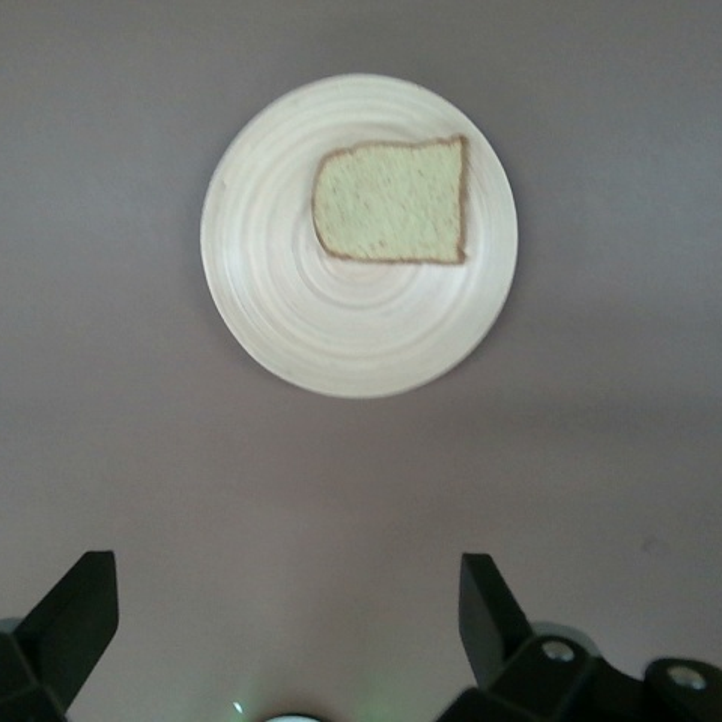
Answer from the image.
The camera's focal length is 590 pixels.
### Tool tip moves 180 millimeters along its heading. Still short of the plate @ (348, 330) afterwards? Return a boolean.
true

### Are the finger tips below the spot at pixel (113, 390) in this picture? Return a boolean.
true

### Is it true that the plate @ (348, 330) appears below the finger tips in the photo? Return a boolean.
false

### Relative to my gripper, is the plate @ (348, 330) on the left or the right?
right

